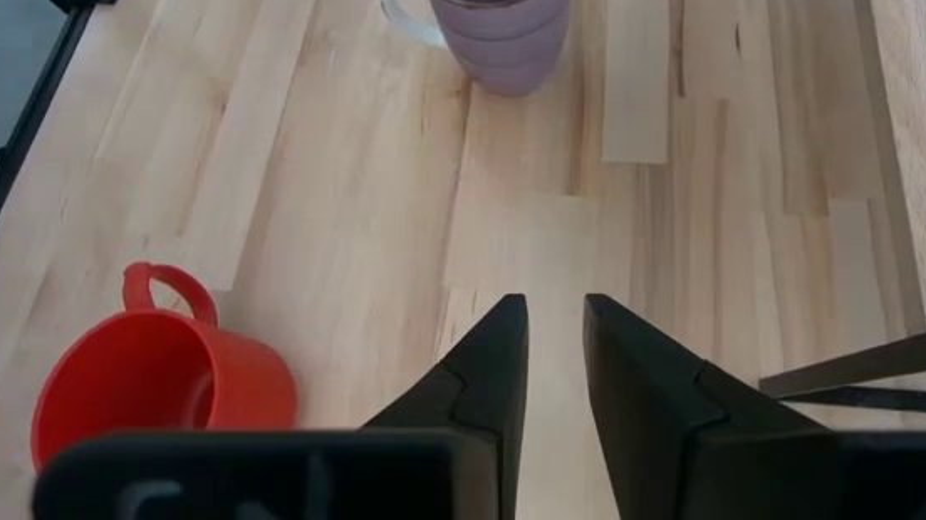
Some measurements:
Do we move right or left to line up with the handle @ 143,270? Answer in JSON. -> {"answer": "left"}
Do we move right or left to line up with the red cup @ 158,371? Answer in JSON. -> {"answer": "left"}
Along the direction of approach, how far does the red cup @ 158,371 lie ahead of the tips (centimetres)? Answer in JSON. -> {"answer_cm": 14.8}
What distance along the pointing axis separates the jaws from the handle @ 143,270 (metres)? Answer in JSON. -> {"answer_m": 0.153}
